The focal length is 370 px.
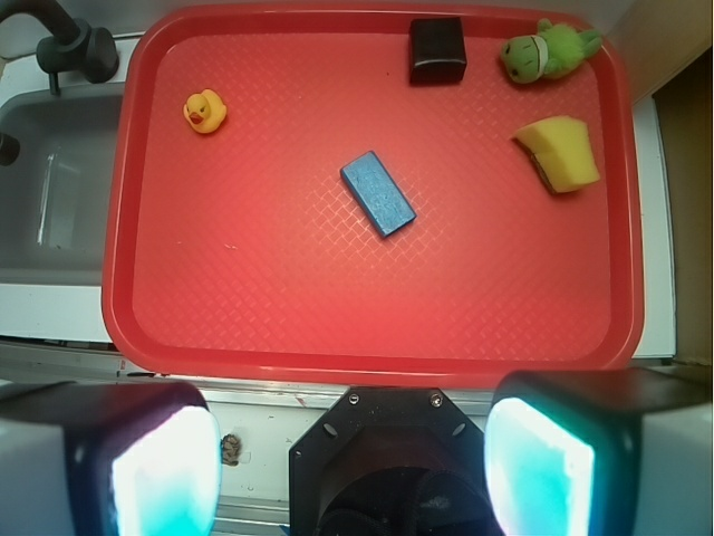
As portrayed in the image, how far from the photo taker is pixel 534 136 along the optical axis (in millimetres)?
267

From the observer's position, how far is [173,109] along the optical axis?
0.302m

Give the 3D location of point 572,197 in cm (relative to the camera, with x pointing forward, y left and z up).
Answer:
(28.2, -18.5, 6.0)

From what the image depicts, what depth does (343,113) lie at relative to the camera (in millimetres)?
296

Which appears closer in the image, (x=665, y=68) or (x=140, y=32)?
(x=665, y=68)

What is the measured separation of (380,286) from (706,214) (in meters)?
0.254

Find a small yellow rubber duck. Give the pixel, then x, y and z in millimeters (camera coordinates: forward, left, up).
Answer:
(203,111), at (281, 105, 126)

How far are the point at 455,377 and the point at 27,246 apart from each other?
1.271 ft

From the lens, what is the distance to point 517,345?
0.274 metres

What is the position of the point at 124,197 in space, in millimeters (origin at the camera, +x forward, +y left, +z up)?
(289, 173, 61)

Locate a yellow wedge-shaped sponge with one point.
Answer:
(560, 153)

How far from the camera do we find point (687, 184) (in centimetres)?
26.4

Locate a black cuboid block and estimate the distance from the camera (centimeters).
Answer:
(436, 49), 27.6 centimeters

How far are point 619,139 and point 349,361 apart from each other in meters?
0.274

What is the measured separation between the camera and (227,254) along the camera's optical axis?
0.289 metres

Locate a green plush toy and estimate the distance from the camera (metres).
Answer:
(546, 50), 0.266 metres

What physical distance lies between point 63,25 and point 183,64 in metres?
0.099

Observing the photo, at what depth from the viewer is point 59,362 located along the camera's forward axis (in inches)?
12.02

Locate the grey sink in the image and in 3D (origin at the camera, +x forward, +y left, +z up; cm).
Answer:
(50,211), at (31.8, 26.4, 5.6)

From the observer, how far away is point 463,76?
0.286m

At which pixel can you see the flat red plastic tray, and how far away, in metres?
(368, 324), 0.280 metres
